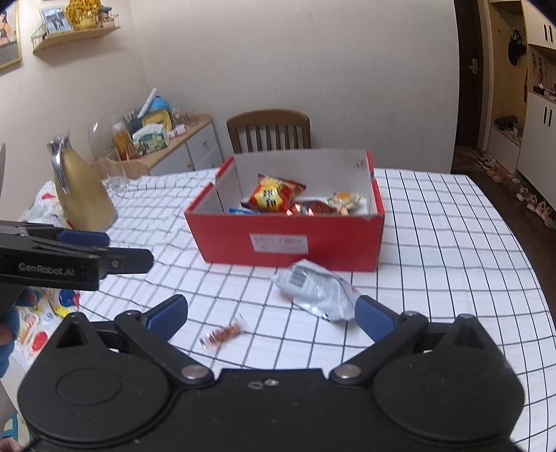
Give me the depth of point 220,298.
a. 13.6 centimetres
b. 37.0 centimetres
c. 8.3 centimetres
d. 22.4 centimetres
b.
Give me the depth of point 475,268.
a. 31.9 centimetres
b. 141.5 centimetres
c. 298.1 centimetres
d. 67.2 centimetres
a.
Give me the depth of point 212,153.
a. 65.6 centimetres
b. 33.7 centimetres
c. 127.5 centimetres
c.
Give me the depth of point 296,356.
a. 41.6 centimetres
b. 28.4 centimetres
b.
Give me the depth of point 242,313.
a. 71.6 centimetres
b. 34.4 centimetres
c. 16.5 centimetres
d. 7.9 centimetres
b.
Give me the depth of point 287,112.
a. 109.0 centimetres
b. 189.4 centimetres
a.
